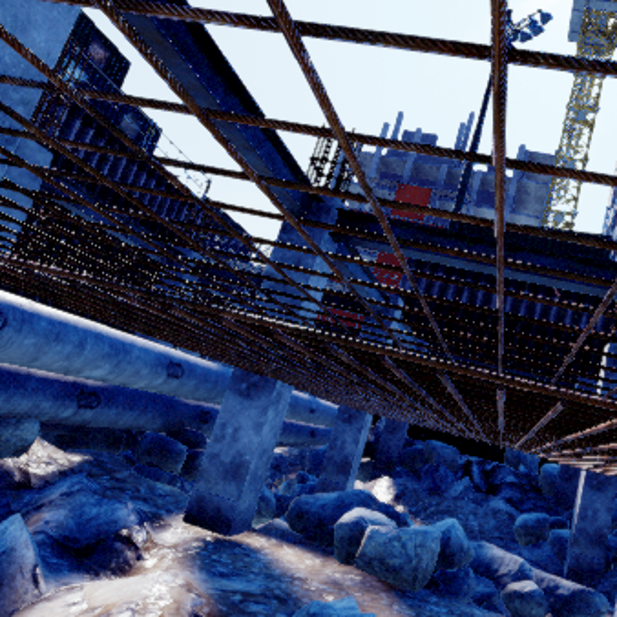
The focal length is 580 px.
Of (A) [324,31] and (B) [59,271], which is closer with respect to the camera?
(A) [324,31]

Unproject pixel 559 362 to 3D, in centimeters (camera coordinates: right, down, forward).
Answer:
(818, 174, 1777)

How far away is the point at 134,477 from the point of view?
8491 mm

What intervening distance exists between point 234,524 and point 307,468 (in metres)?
10.8

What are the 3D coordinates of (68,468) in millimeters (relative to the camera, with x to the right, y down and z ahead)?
(-3031, 2090, 8508)

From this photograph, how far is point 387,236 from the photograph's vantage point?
2336 mm

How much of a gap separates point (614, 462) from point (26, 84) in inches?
233

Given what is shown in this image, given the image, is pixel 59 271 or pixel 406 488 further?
pixel 406 488

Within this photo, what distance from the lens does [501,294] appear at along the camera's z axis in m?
2.64

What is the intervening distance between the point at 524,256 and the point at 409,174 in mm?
60653

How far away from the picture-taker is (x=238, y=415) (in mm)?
7422

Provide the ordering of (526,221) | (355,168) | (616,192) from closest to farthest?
(355,168) < (616,192) < (526,221)

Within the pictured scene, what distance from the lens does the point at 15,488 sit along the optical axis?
7.55 meters

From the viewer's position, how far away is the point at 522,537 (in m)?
11.6

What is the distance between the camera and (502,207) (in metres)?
1.73

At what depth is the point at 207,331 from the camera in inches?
129

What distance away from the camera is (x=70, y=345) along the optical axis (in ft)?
23.2

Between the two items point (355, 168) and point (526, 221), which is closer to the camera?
point (355, 168)

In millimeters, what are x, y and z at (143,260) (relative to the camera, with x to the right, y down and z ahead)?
(-1188, -376, 4742)

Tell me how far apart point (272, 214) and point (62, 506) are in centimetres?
534

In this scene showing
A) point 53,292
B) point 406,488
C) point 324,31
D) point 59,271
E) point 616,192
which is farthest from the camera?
point 616,192

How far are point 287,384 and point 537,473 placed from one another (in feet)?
39.8

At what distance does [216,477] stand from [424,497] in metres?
8.61
